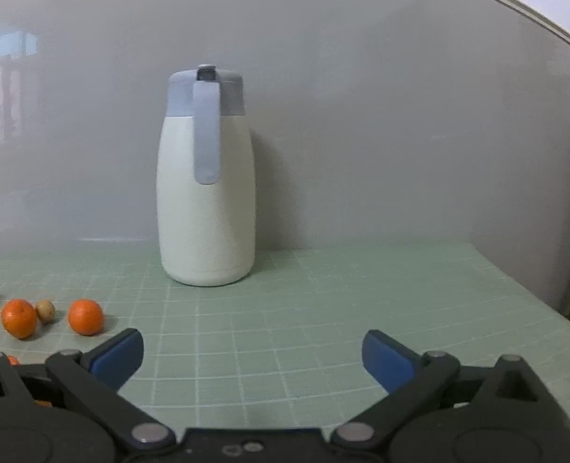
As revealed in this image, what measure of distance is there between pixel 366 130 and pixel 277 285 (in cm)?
28.5

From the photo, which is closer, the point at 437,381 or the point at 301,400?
the point at 437,381

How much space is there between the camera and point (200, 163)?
33.0 centimetres

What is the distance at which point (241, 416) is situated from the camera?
0.235 metres

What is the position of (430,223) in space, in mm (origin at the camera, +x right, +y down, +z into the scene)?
(270, -17, 606)

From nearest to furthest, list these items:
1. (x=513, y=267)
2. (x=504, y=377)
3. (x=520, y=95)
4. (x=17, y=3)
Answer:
(x=504, y=377)
(x=17, y=3)
(x=520, y=95)
(x=513, y=267)

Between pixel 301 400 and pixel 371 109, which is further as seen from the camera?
pixel 371 109

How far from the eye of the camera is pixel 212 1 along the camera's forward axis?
0.429m

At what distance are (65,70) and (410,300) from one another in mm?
593

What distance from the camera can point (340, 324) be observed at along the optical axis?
14.30 inches

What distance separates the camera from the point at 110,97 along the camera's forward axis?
44.4 cm

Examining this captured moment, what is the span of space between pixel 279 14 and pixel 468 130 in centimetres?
38.9

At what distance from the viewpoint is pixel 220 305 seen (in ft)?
1.264

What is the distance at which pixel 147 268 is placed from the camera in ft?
1.507

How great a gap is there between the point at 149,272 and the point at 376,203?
14.73 inches

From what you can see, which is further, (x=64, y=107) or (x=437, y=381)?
(x=64, y=107)

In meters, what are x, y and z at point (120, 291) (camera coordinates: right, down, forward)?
(-0.204, 0.073, 0.396)

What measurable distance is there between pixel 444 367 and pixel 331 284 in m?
0.369

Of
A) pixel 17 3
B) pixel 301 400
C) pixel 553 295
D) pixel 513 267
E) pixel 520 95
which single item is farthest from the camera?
pixel 553 295

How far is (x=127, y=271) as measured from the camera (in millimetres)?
443

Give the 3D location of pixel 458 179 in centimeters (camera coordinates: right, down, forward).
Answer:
(32.7, -10.0, 59.3)

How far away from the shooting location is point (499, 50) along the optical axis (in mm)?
533

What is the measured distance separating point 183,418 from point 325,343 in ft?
0.524
